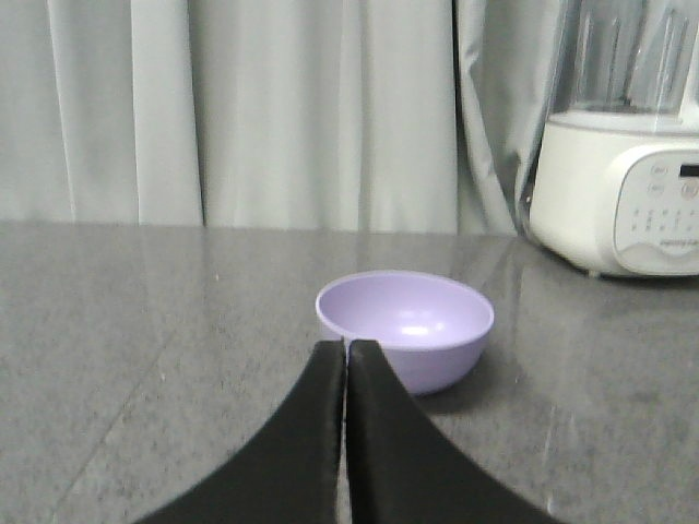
Question: How much does the wrist need to advance for the fingertips to be even with the bowl at column 406, row 323?
Answer: 306 mm.

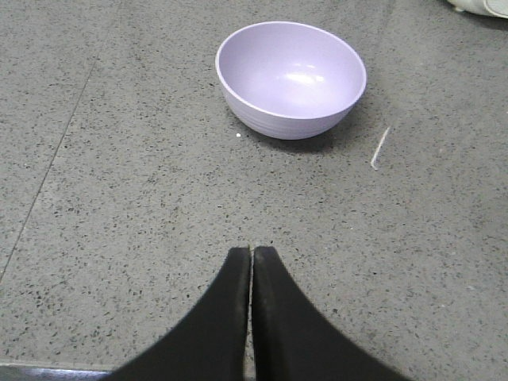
Question: How much does the wrist need to advance for the fingertips to be even with the lavender-purple bowl at column 291, row 78?
Answer: 314 mm.

